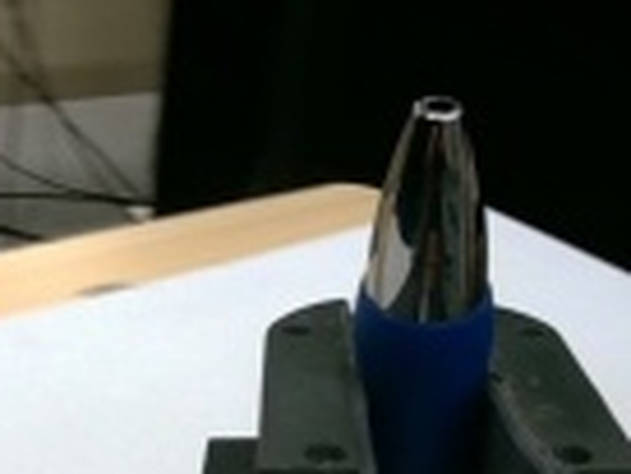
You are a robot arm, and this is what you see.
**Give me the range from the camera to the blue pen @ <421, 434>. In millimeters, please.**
Estimated at 91 mm.

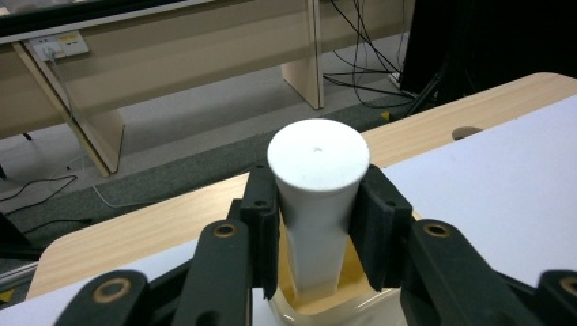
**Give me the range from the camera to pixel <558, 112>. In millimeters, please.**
Estimated at 381 mm.

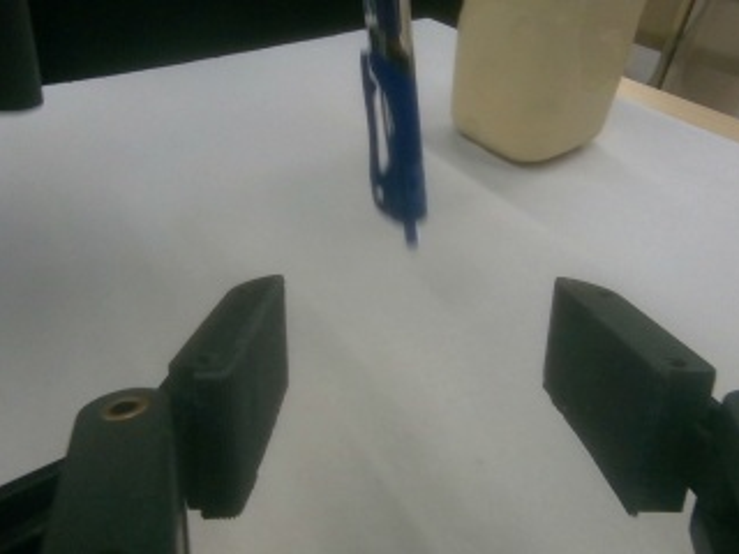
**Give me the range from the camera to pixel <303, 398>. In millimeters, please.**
Estimated at 189 mm.

